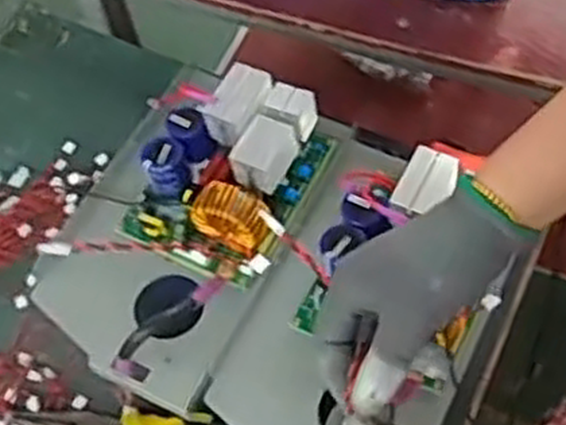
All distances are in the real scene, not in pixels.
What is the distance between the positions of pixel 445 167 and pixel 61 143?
42.6 centimetres

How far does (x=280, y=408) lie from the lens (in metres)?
0.671

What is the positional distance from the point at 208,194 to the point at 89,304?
5.12 inches

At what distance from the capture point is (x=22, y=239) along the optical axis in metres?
0.862

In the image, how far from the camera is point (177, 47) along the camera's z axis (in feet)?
5.228

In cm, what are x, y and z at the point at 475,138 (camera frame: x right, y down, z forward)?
(29.4, -11.3, 138.0)

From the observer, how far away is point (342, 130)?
799 millimetres

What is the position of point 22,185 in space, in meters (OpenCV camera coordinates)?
(-0.246, -0.027, 0.901)

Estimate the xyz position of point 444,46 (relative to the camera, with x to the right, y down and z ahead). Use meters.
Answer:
(0.153, -0.157, 0.853)

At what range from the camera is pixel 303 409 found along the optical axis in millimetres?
666

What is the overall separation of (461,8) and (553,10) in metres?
0.091

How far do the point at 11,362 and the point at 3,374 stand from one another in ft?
0.038

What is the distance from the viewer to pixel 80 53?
978mm

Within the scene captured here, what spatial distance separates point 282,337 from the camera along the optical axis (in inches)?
27.38

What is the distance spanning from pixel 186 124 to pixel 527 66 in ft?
1.056

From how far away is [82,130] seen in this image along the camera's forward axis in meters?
0.941

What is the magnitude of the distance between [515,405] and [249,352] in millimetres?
921

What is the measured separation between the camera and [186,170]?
0.772 m
